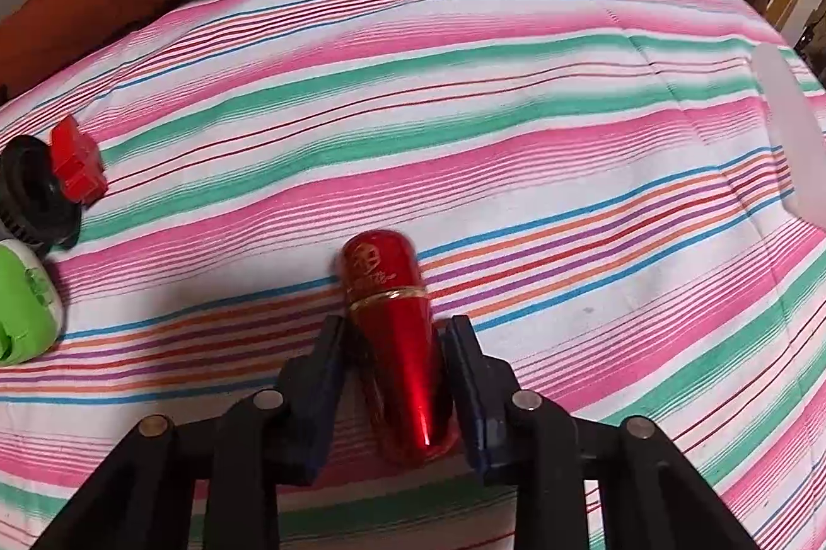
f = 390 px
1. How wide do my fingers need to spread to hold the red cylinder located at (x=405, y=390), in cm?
2 centimeters wide.
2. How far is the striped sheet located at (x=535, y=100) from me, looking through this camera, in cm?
It's roughly 17 centimeters from the lens.
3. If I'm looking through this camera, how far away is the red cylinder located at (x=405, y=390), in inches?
Around 4 inches.
